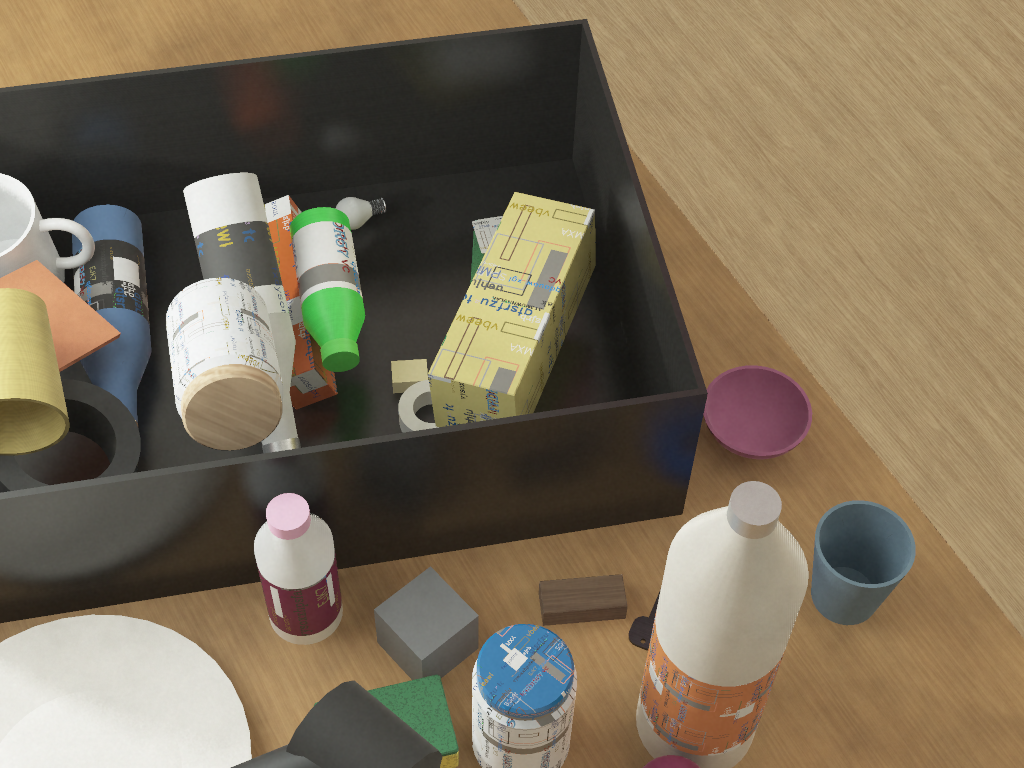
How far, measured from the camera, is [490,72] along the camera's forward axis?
1.393 m

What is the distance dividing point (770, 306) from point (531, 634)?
4.317 ft

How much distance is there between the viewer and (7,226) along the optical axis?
136.7 centimetres

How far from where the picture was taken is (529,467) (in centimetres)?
118.0

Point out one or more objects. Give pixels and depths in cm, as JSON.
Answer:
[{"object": "block", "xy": [408, 373], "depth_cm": 133.6}, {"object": "bulb", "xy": [360, 210], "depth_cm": 142.7}]

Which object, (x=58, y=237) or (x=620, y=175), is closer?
(x=620, y=175)

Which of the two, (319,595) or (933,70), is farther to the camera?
(933,70)

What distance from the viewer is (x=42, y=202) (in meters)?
1.416

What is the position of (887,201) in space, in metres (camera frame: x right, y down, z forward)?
(0.573, -0.279, 2.433)

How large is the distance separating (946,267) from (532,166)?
41.96 inches

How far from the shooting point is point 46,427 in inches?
46.33

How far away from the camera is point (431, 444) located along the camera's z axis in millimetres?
1129

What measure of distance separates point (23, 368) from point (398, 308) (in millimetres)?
367

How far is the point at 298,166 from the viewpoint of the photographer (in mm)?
1441

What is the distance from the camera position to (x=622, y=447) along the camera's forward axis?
3.879 feet

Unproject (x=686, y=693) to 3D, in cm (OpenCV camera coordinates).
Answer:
(11.5, 20.5, 105.3)

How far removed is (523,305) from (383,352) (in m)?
0.175
